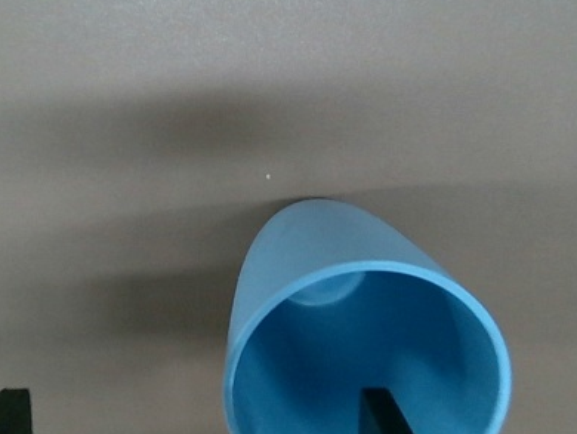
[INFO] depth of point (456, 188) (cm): 26
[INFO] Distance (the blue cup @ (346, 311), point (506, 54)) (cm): 13
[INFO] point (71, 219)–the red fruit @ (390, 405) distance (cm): no red fruit visible
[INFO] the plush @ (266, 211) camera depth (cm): not in view
